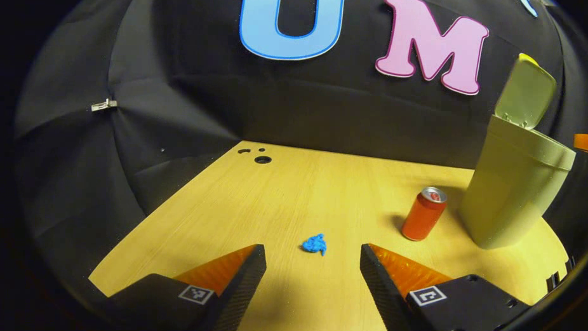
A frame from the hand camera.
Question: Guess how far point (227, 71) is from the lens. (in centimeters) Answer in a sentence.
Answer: Point (227, 71) appears at a camera distance of 55.6 centimeters.

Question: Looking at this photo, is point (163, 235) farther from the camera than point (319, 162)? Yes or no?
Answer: No

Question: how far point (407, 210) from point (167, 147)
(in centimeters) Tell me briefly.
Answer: Straight-line distance, point (407, 210) to point (167, 147): 79.4 centimeters.

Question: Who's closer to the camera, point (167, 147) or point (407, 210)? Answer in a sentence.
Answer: Comparing point (167, 147) with point (407, 210), the nearer to the camera is point (407, 210).

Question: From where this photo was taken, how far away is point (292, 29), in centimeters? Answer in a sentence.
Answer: Point (292, 29) is at a depth of 44.1 centimeters.

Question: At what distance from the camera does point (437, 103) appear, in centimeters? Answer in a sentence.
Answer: Measured from the camera, point (437, 103) is 47.8 centimeters away.

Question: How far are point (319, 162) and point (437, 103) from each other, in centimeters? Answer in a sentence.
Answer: The 3D distance between point (319, 162) and point (437, 103) comes to 43.6 centimeters.

